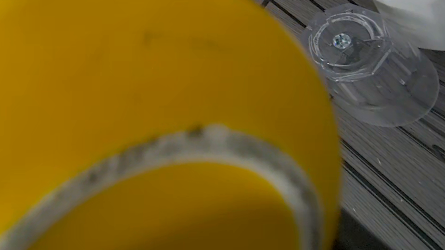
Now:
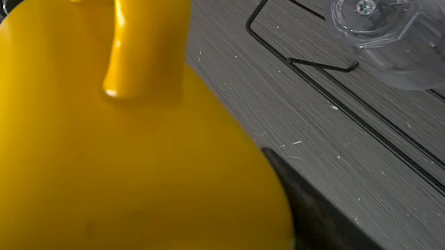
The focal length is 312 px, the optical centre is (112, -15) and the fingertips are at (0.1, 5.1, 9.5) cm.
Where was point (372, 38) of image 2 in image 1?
[347, 72]
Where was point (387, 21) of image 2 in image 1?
[360, 56]
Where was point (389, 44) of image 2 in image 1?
[363, 79]
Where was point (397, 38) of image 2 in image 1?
[370, 73]
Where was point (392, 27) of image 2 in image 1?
[366, 62]
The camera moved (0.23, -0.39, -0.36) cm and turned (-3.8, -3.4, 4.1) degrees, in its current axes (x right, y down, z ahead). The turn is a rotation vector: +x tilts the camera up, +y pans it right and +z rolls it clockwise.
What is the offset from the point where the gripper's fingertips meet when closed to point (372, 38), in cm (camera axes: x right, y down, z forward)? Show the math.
Match in image 1: (347, 72)
Lens distortion: small
Corrected for the turn = (347, 72) rotated by (3.8, 3.4, -4.1) degrees = (379, 36)
Disparity in x = 379 - 372 = 7 px, too small to triangulate
Depth: about 24.1 cm
Right of the camera: about 20.2 cm
Down from the camera: about 3.8 cm
Offset = (right, down, depth) - fingertips = (20.2, 3.8, 24.1) - (0.1, 5.1, 9.5) = (20.1, -1.3, 14.6) cm
Between the fingers? no
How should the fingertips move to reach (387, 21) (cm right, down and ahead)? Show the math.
Match in image 1: (360, 56)
Lens distortion: small
Corrected for the turn = (360, 56) rotated by (3.8, 3.4, -4.1) degrees = (393, 18)
Disparity in x = 393 - 387 = 6 px, too small to triangulate
Depth: about 23.7 cm
Right of the camera: about 21.0 cm
Down from the camera: about 2.5 cm
Offset = (right, down, depth) - fingertips = (21.0, 2.5, 23.7) - (0.1, 5.1, 9.5) = (20.9, -2.6, 14.2) cm
Between the fingers? no
